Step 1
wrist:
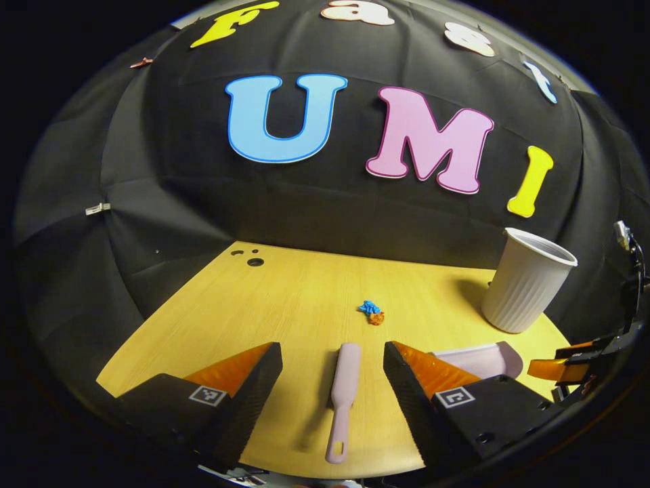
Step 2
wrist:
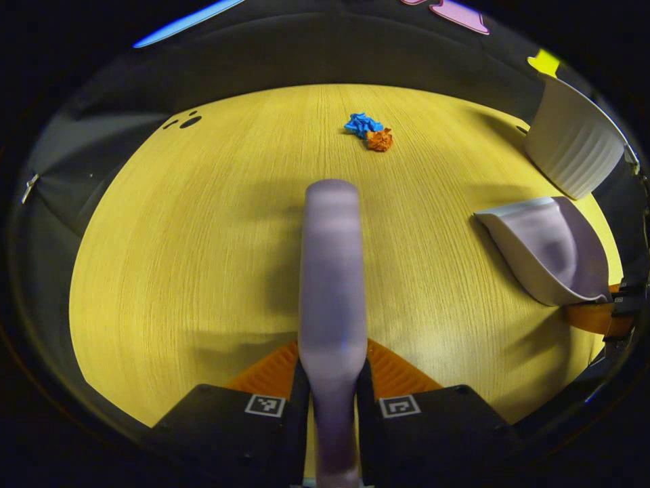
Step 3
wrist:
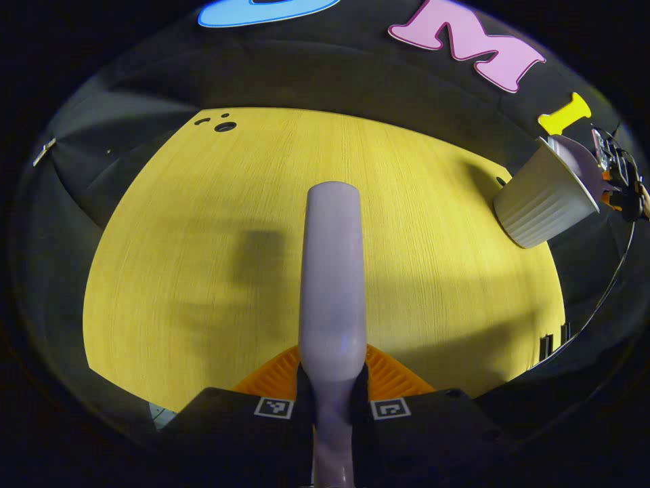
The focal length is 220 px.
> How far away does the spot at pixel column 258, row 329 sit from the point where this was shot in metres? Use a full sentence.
The spot at pixel column 258, row 329 appears at a camera distance of 0.232 m.
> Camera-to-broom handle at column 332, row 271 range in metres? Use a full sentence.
The broom handle at column 332, row 271 has a depth from the camera of 0.117 m.
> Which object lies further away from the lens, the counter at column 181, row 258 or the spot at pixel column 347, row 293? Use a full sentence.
Of the counter at column 181, row 258 and the spot at pixel column 347, row 293, the one with the larger depth is the counter at column 181, row 258.
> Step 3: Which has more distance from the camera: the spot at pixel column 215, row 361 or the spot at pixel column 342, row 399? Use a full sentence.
Of the spot at pixel column 342, row 399 and the spot at pixel column 215, row 361, the one farther from the camera is the spot at pixel column 215, row 361.
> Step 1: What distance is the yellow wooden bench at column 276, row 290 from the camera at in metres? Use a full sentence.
The yellow wooden bench at column 276, row 290 sits 0.519 m from the camera.
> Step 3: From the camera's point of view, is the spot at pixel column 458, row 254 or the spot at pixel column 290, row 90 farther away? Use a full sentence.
Seen from the camera, of the spot at pixel column 290, row 90 and the spot at pixel column 458, row 254 the further one is the spot at pixel column 290, row 90.
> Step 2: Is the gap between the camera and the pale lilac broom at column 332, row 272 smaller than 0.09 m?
No
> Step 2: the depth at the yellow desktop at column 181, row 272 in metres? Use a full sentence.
In camera coordinates, the yellow desktop at column 181, row 272 has a depth of 0.168 m.
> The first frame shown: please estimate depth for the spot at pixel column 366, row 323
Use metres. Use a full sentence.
From the lens, the spot at pixel column 366, row 323 is about 0.433 m away.
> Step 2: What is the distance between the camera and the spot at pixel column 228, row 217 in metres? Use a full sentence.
Looking through the camera, the spot at pixel column 228, row 217 is about 0.194 m away.
